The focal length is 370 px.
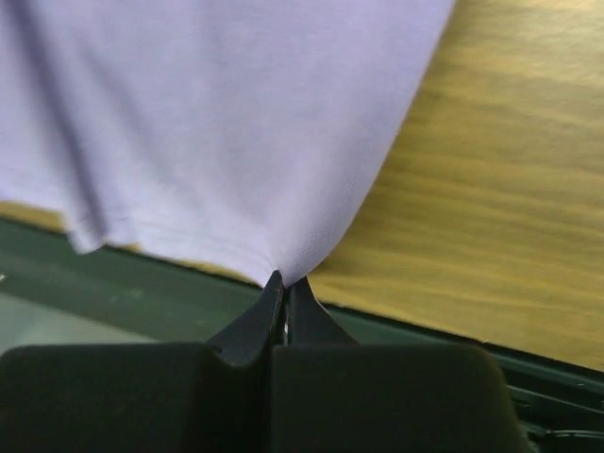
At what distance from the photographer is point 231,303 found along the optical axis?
0.22 m

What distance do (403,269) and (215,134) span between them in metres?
0.09

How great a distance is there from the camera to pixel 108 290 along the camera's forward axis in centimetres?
26.0

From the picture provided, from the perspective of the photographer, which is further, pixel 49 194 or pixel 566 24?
pixel 49 194

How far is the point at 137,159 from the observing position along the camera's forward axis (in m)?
0.15

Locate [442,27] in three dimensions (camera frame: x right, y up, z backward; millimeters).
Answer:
(32, 46, -84)

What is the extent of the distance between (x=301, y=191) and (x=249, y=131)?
27mm

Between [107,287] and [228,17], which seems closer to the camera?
[228,17]

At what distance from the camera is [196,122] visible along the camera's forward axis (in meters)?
0.13

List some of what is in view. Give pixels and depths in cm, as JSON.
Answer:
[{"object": "lavender cloth", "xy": [217, 132], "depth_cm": 12.7}]

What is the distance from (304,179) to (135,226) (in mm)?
101

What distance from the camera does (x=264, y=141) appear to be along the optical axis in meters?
0.12

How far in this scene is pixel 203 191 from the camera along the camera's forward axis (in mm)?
152

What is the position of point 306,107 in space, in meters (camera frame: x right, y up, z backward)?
(0.000, 0.036, -0.110)

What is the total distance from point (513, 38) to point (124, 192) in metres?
0.16

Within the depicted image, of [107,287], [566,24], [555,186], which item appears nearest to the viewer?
[566,24]

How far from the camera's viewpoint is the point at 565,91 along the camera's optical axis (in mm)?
87

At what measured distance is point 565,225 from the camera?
116 mm
